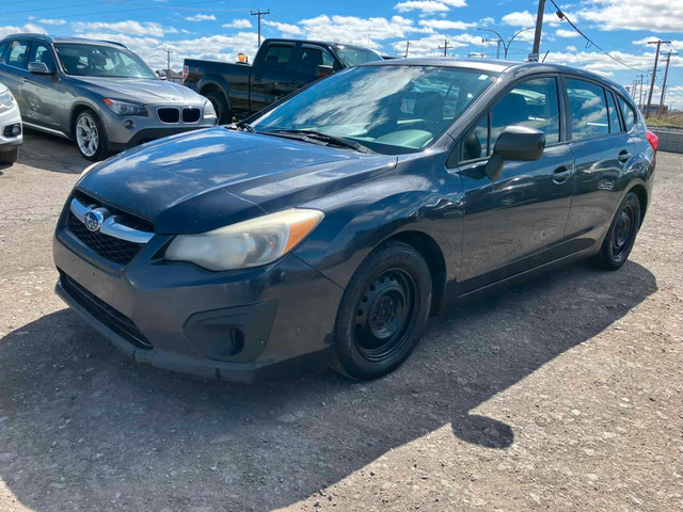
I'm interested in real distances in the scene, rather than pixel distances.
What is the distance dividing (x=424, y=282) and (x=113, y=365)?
66.2 inches

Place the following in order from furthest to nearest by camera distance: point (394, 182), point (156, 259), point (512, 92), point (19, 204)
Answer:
1. point (19, 204)
2. point (512, 92)
3. point (394, 182)
4. point (156, 259)

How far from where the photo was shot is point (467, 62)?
4.07 metres

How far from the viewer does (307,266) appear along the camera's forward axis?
267cm

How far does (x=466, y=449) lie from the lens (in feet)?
9.17

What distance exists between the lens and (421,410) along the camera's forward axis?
307 centimetres

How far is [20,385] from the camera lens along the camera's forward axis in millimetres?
2998

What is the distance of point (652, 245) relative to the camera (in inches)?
255

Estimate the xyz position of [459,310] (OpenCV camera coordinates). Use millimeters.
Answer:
(826, 385, 4352)

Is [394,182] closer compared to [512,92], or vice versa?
[394,182]

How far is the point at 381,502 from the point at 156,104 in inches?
289

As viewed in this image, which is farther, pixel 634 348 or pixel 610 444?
pixel 634 348

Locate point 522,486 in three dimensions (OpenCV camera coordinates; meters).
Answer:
(0.75, 0.96, 2.58)

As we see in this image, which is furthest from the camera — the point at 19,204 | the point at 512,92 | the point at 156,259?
the point at 19,204

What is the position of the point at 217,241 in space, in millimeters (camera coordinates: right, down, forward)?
(-519, -60, 2594)

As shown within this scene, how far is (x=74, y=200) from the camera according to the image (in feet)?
10.7

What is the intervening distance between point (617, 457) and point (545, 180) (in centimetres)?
182

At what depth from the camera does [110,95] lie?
332 inches

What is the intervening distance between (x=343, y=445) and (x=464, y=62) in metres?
2.62

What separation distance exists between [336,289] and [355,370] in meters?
0.54

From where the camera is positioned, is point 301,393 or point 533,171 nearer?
point 301,393

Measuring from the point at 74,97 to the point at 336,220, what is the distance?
7.29 metres

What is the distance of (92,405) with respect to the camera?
2871 millimetres
